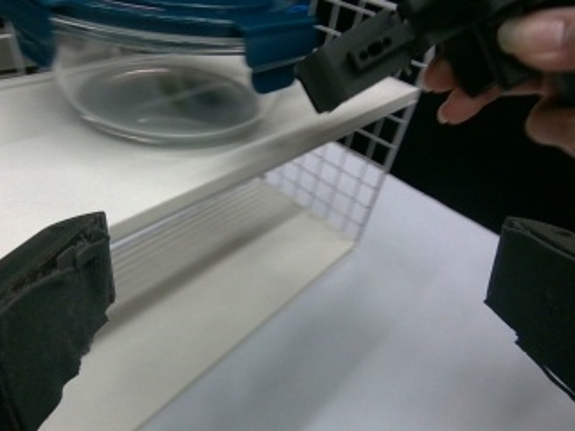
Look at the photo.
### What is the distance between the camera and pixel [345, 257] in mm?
around 453 mm

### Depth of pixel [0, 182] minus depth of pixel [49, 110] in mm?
around -49 mm

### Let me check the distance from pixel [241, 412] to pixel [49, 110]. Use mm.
around 250 mm

